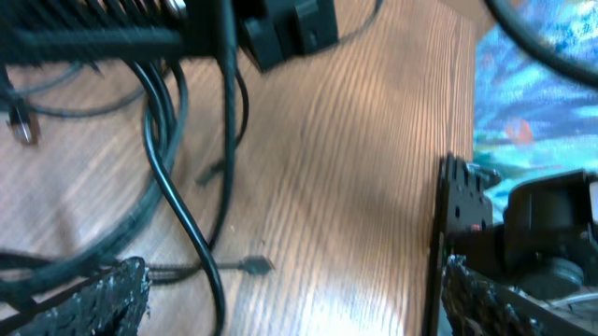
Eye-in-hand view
Operator: Is the little plug at (254, 266) inside 90 mm of the manipulator's finger tips? Answer yes or no.
Robot: no
